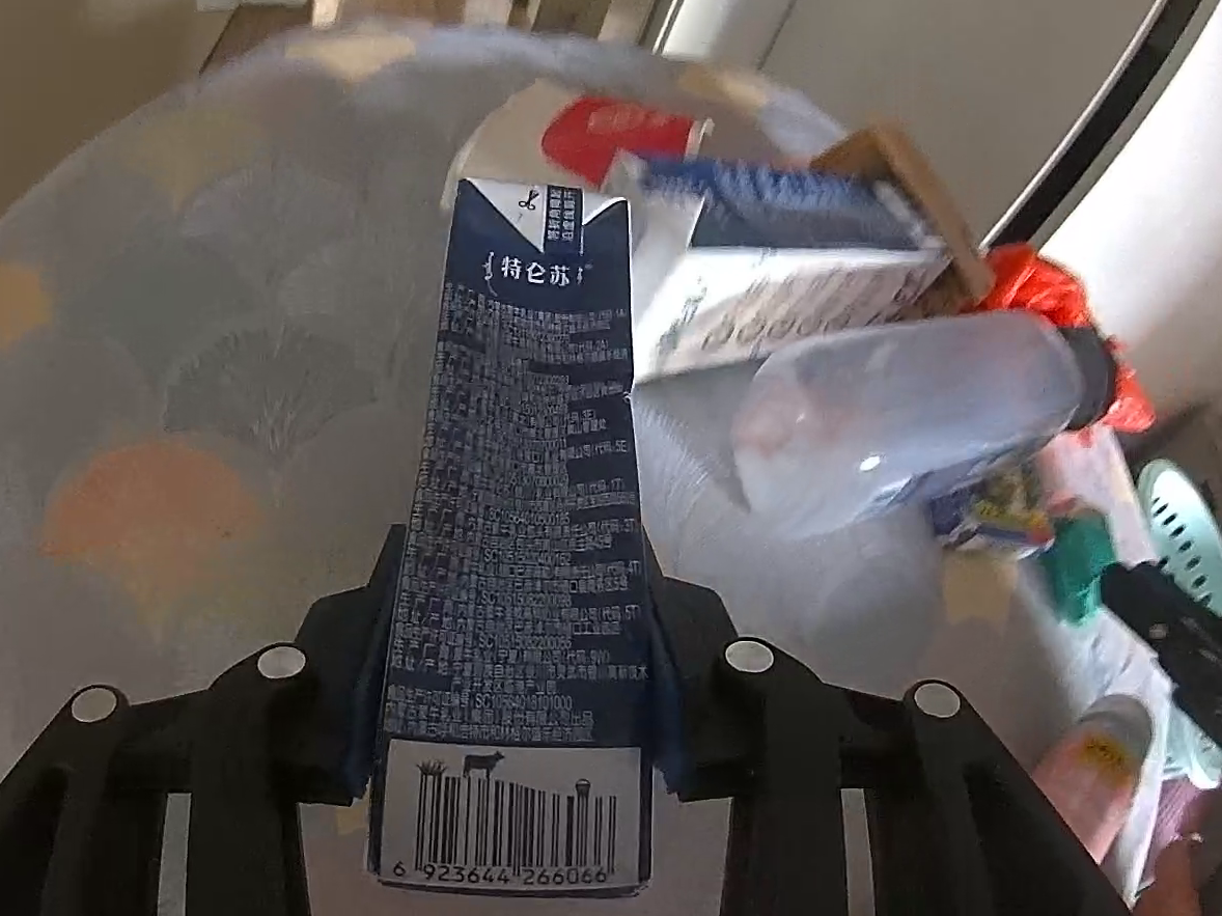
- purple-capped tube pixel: no purple-capped tube in this image
- grey fan-patterned cloth position in the image: (126, 360)
